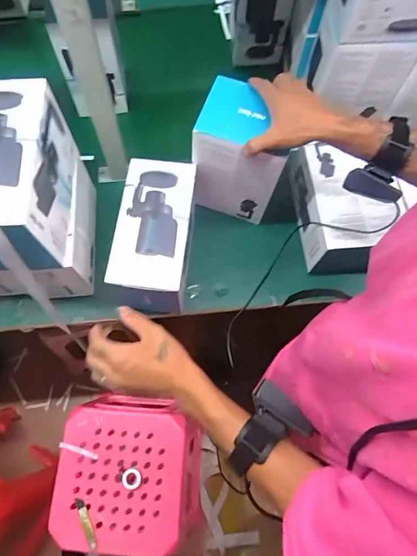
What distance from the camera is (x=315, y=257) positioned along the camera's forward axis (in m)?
0.68

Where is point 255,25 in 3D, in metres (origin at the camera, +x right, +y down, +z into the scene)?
(0.096, -0.533, 0.775)

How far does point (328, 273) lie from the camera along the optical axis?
2.365 feet

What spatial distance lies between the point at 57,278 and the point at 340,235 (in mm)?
476

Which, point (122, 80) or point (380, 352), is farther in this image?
point (122, 80)

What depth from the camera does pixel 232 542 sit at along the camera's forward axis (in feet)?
3.88

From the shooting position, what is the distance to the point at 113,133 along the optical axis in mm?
859

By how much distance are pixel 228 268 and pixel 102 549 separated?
0.65 meters

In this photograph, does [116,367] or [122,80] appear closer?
[116,367]

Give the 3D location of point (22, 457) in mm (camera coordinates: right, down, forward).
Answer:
(-642, 615, 1267)

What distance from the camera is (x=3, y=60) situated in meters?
1.00

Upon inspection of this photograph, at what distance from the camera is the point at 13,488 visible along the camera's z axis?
2.877 ft

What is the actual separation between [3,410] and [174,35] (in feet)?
4.24

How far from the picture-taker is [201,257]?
0.74m

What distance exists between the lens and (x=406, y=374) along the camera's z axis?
0.25 metres

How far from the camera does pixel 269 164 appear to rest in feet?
1.85

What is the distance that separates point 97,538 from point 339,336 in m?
0.74

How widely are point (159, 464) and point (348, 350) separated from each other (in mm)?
680

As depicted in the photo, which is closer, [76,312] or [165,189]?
[165,189]

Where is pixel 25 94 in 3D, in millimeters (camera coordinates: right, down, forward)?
(-250, -251, 487)

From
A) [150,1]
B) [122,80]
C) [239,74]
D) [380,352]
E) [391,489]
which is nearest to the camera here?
[391,489]

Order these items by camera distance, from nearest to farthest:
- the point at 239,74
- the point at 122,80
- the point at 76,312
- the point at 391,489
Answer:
the point at 391,489 → the point at 76,312 → the point at 122,80 → the point at 239,74

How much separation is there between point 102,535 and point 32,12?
4.147ft
